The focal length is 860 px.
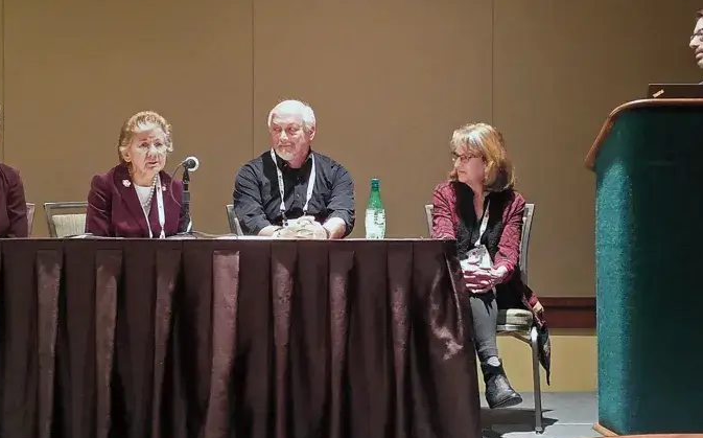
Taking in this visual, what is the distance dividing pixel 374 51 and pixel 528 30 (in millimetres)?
861

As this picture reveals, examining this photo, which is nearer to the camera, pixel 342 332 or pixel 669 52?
pixel 342 332

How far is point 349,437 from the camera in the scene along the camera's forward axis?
2.54 metres

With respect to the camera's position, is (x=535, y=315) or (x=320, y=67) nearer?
(x=535, y=315)

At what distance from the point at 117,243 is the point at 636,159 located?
1570 mm

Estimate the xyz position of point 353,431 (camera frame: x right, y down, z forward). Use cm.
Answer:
(1, 63, 254)

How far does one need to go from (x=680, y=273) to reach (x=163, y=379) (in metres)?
1.56

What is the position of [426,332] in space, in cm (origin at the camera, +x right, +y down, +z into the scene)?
(23, 34, 259)

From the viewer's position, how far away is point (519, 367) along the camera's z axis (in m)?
4.65

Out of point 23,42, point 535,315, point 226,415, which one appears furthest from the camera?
point 23,42

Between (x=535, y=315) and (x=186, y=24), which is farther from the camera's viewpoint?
(x=186, y=24)

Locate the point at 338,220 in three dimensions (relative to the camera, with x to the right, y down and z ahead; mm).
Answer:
(-47, 4, 3237)

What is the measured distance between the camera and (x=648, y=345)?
2583 mm

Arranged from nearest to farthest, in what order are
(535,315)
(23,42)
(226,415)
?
1. (226,415)
2. (535,315)
3. (23,42)

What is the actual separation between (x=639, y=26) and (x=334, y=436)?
3.34m

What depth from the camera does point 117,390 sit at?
8.17ft

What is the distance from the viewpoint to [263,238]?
8.48 feet

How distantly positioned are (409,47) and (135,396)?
2927 millimetres

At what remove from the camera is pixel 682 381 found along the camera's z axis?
2.57 m

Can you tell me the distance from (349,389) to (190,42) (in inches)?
111

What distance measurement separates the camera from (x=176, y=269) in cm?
253

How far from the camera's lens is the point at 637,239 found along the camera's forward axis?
261cm

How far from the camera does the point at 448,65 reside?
4846mm
